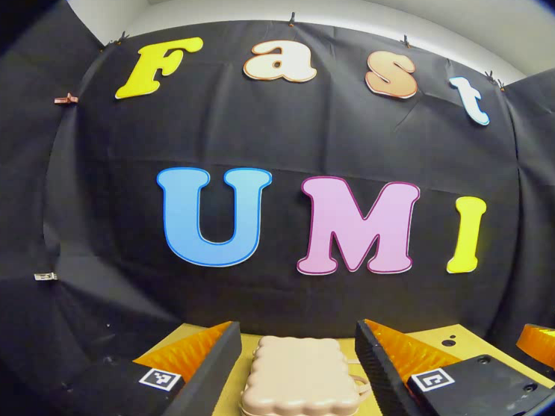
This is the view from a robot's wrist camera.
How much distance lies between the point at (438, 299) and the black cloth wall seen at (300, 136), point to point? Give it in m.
Approx. 0.710 meters

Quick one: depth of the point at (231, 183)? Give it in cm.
Approx. 62.3 centimeters

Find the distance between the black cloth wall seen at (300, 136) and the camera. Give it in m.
Approx. 0.614 meters

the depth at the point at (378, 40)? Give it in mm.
Approx. 620 millimeters

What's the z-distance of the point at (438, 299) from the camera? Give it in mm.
Approx. 582 millimeters

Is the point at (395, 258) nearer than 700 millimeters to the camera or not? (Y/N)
Y

